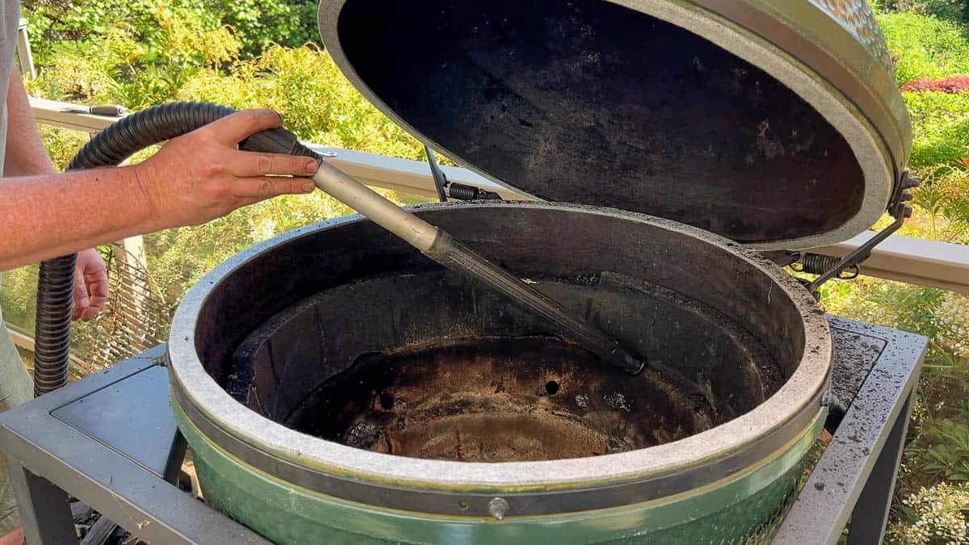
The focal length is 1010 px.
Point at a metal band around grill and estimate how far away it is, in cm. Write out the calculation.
Location: (519, 500)
Edge pixels: (214, 442), (820, 417)
Span in the image = sqrt((820 - 214)**2 + (442 - 417)**2) = 607 px
Real span ~ 50.3 cm
Depth = focal length * real span / span in the image = 1010 * 50.3 / 607 = 83.7 cm
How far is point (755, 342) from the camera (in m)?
1.205
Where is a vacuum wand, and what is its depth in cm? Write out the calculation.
Location: (446, 249)
Edge pixels: (253, 135), (640, 371)
Span in the image = sqrt((640 - 253)**2 + (371 - 135)**2) = 453 px
Real span ~ 51.8 cm
Depth = focal length * real span / span in the image = 1010 * 51.8 / 453 = 115.5 cm
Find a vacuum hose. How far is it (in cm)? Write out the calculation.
Location: (112, 157)
Edge pixels: (34, 393), (199, 102)
Span in the image = sqrt((199 - 34)**2 + (393 - 102)**2) = 335 px
Real span ~ 38.1 cm
Depth = focal length * real span / span in the image = 1010 * 38.1 / 335 = 114.9 cm
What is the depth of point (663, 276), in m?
1.314
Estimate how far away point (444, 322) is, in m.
1.411
